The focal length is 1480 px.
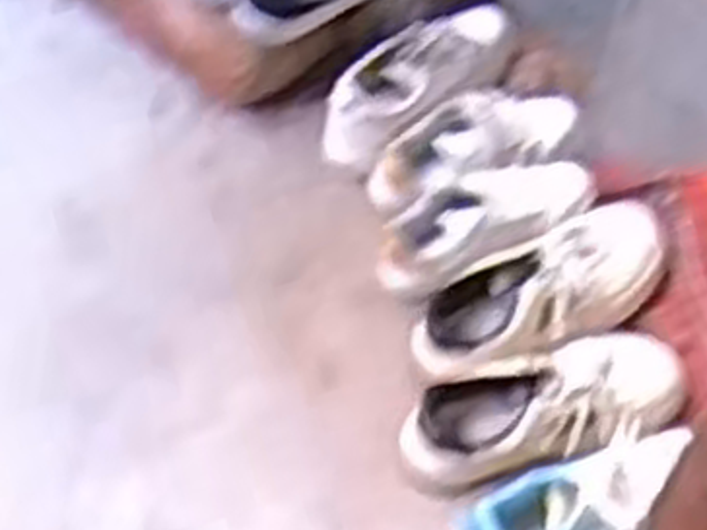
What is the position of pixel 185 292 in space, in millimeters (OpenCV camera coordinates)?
(-168, 27, 1475)

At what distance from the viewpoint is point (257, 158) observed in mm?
1542

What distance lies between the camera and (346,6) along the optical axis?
1.50 meters

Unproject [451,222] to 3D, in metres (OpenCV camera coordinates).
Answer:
(0.092, -0.040, 1.408)

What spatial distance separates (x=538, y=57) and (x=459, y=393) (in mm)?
434

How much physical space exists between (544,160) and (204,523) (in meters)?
0.50

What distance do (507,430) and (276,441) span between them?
0.22 metres

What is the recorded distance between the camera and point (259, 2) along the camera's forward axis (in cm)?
148.0

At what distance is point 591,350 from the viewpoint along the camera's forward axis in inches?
53.08

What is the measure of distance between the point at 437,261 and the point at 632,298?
0.18m

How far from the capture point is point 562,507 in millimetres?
1249

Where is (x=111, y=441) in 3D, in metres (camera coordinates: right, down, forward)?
(-0.225, 0.165, 1.371)

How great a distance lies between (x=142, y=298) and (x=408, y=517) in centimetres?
35.5

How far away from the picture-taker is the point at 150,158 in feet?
5.07

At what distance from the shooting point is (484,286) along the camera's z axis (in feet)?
4.47

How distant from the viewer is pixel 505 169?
55.89 inches

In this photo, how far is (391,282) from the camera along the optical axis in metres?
1.42
